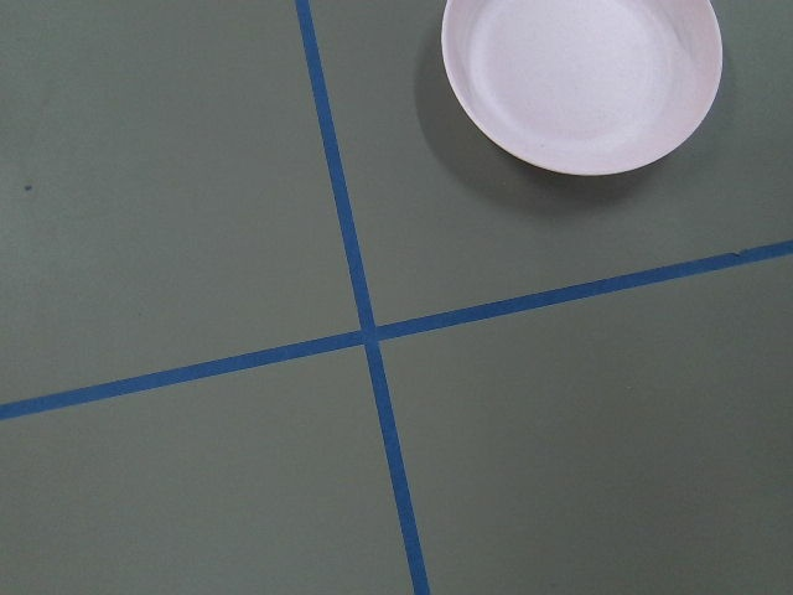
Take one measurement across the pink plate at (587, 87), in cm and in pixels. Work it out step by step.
Physical span: about 18.7 cm
Edge pixels: (452, 87), (718, 87)
Span in pixels = 718 - 452 = 266 px
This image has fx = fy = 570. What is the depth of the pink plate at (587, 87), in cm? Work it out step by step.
Distance = focal length * physical span / span in pixels = 570 * 18.7 / 266 = 40.1 cm
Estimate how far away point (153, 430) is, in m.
0.39
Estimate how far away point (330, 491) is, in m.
0.39
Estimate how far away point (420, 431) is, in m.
0.39
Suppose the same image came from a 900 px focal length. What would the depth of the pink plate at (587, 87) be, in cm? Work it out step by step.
Distance = focal length * physical span / span in pixels = 900 * 18.7 / 266 = 63.3 cm
